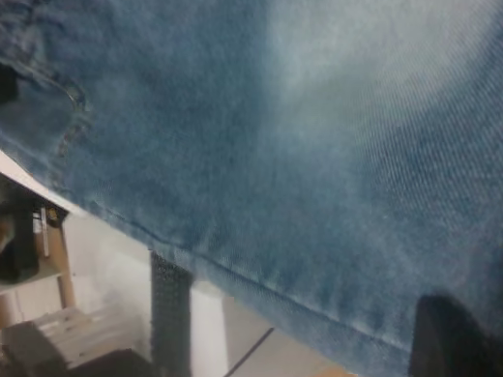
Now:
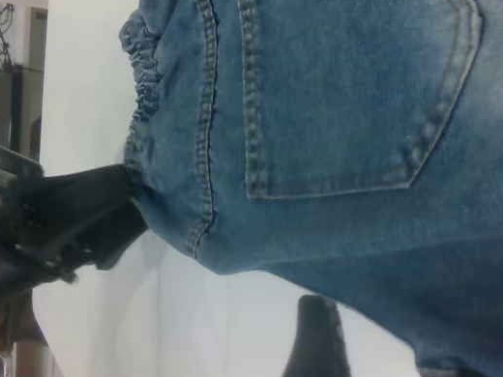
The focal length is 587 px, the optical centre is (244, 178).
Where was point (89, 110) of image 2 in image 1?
out of view
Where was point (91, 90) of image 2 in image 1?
out of view
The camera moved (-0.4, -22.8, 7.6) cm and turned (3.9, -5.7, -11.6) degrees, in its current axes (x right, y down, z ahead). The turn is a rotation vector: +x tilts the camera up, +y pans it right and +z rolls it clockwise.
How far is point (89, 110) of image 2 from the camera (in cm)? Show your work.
Same point in image 1: out of view, so can't triangulate
Estimated depth: about 60.4 cm
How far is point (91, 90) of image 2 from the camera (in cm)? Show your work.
Same point in image 1: out of view, so can't triangulate
Estimated depth: about 59.7 cm
